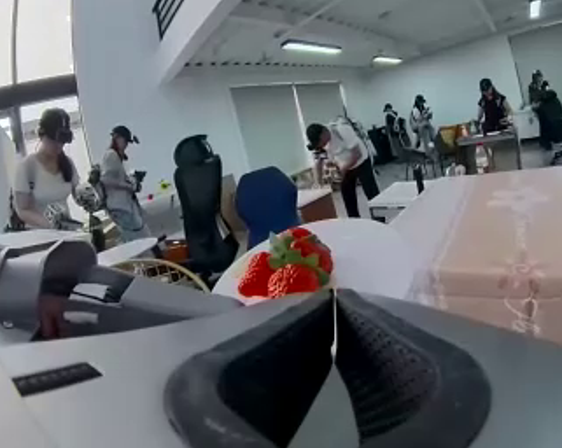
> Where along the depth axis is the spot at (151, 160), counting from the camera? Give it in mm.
3753 mm
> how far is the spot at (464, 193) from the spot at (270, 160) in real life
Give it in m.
4.414 m
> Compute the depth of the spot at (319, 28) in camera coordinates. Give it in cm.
299.3 cm
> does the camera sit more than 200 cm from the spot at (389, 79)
yes
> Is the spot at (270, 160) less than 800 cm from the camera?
yes
